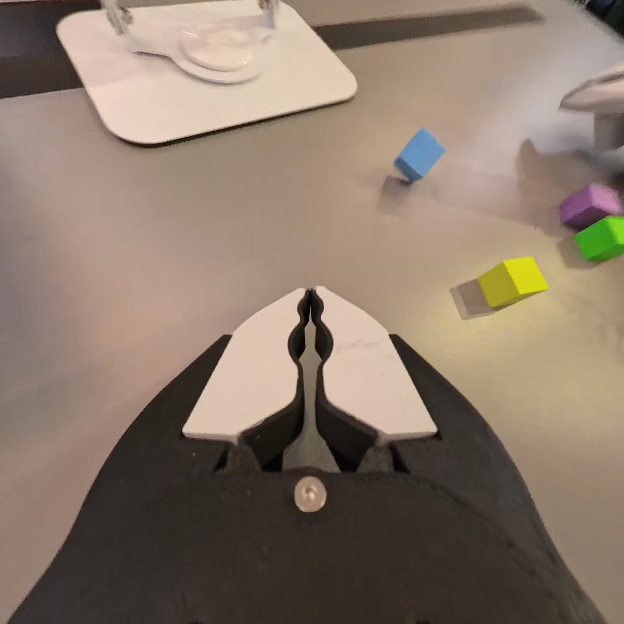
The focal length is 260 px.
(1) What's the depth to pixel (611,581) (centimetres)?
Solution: 14.4 cm
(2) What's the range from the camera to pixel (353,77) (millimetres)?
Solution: 261 mm
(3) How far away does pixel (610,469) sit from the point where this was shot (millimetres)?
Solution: 167 mm
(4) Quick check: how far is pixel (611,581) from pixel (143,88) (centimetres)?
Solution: 44.9 cm
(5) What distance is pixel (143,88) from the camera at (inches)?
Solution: 8.3 in
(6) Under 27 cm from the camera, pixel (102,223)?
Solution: Yes
